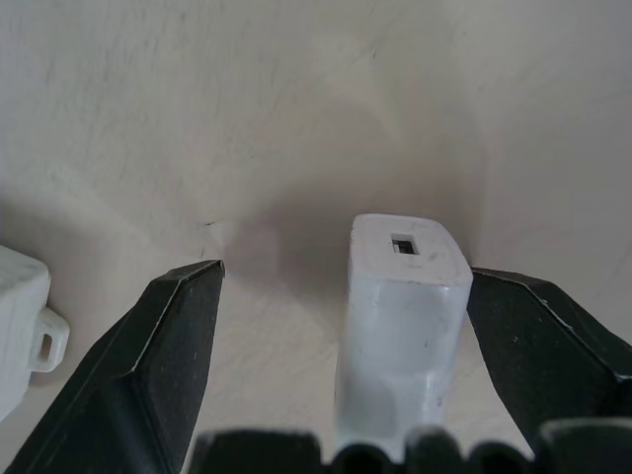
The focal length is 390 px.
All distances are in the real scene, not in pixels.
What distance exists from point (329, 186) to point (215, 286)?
3.6 centimetres

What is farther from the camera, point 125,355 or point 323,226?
point 323,226

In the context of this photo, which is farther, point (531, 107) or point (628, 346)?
point (531, 107)

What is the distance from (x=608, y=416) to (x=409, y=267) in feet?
0.129

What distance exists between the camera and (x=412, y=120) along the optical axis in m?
0.089

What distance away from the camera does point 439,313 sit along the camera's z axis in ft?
0.249

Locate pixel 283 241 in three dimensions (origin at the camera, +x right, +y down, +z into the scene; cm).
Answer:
(-0.7, 0.1, 10.2)

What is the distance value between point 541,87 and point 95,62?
10.1 centimetres

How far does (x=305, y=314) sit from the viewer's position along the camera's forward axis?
0.112 metres

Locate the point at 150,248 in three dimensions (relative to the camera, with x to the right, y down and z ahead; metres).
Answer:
(-0.044, 0.003, 0.106)

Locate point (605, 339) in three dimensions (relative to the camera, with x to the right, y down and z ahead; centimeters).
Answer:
(4.9, 1.7, 6.4)

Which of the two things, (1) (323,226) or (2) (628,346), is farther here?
(1) (323,226)

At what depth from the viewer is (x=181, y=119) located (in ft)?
0.303

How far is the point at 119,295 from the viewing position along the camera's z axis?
112 millimetres

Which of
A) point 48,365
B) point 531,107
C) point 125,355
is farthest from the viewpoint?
point 48,365

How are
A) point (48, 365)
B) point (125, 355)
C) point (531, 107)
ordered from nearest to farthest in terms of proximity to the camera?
point (125, 355), point (531, 107), point (48, 365)

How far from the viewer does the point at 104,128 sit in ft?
0.311

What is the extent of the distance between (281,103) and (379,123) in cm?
2.3

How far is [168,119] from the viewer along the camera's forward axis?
0.093 m

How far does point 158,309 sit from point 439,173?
6.9cm

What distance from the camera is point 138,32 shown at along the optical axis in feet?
0.281

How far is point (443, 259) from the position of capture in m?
0.081

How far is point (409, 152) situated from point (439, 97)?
0.54 inches
